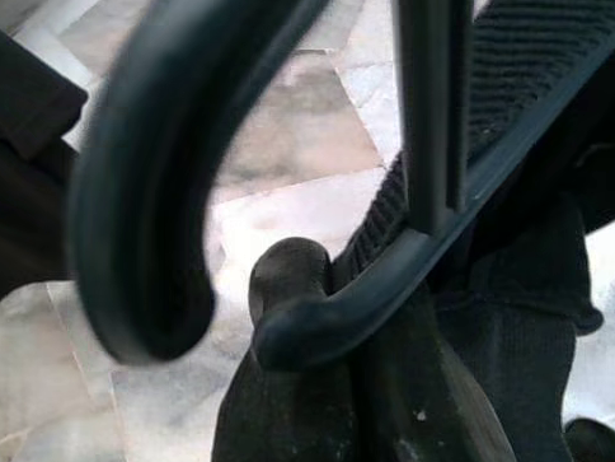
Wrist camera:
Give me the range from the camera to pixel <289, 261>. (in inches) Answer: 3.5 inches.
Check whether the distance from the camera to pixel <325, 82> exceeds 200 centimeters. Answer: No.
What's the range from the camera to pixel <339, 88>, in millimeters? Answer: 993 millimeters.
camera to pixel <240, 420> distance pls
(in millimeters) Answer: 65 millimeters.
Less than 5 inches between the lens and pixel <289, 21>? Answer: Yes.
